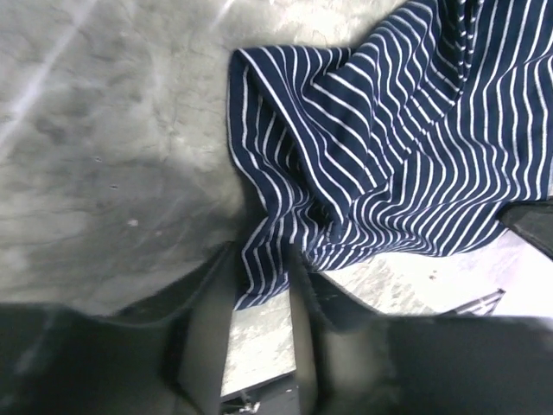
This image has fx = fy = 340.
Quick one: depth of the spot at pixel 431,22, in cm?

14.7cm

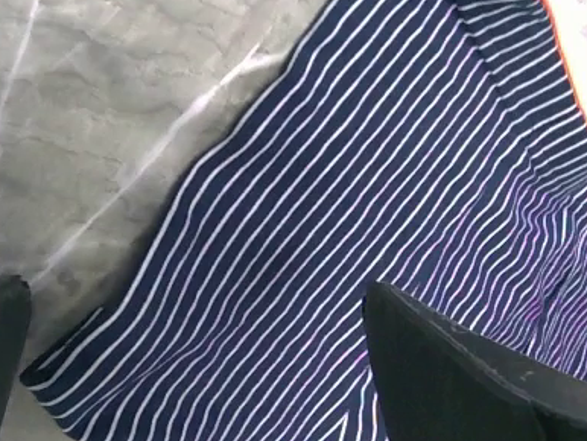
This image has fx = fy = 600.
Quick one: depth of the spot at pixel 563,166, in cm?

25.7cm

